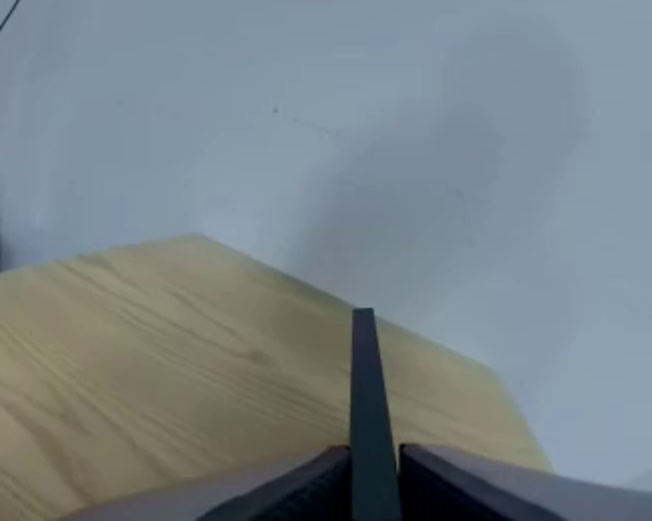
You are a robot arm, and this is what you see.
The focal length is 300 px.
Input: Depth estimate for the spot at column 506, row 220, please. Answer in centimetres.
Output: 43.6 centimetres
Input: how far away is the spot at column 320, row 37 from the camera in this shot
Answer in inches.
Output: 17.6 inches
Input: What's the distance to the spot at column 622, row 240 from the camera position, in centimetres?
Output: 39.0 centimetres
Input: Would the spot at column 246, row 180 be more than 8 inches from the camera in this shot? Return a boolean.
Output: True
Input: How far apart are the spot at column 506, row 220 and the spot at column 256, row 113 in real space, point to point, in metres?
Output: 0.444 metres
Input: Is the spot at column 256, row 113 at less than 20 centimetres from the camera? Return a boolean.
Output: False
